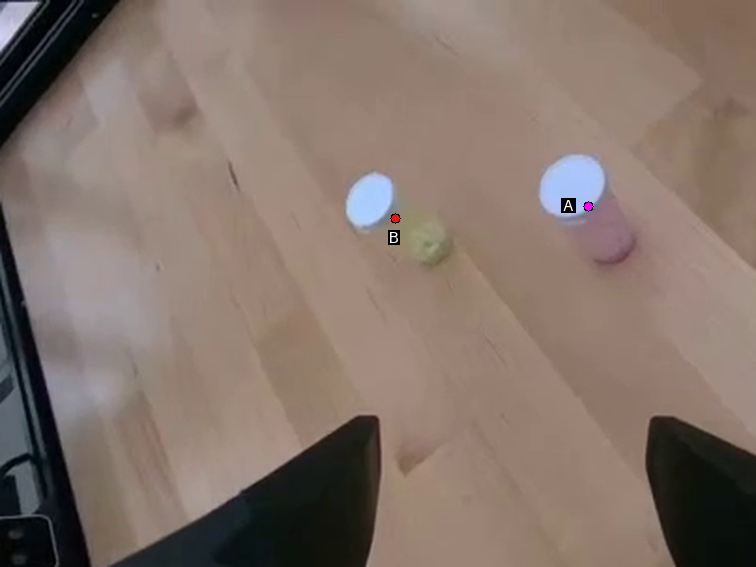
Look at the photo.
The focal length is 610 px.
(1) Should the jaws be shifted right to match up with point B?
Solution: no
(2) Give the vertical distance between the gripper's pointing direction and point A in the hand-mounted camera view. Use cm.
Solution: 2.1 centimetres up
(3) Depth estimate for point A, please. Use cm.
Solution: 22.8 centimetres
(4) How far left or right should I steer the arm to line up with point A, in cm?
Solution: 3.8 centimetres to the right
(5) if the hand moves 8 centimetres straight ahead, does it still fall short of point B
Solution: yes
